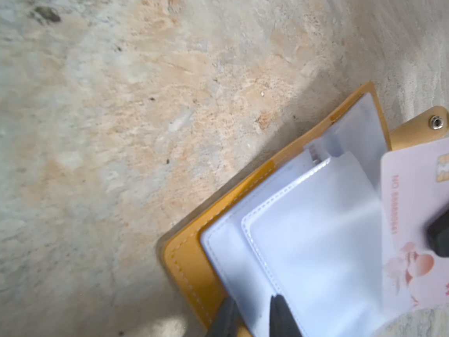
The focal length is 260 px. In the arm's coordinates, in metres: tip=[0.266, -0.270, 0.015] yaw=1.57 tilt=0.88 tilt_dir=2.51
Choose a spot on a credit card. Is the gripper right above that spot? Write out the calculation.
Credit card: pixel (417, 194)
Spot straight below the gripper: (244, 310)
Gap right in the picture ~ 0.059 m
Gap up in the picture ~ 0.039 m
Picture right, in the arm's axes = (cos(yaw), sin(yaw)) = (cos(1.57), sin(1.57)) = (0.001, 1.000)
Picture up, in the arm's axes = (-sin(yaw), cos(yaw)) = (-1.000, 0.001)
Move = gap right * picture right + gap up * picture up = 0.059 * (0.001, 1.000) + 0.039 * (-1.000, 0.001) = (-0.039, 0.059) m
Target = tip + move = (0.266, -0.270) + (-0.039, 0.059) = (0.227, -0.211) m
Distance to move = sqrt((-0.039)**2 + 0.059**2) = 0.071 m
Lined up (within 0.02 m)? 0.071 >= 0.02, so no
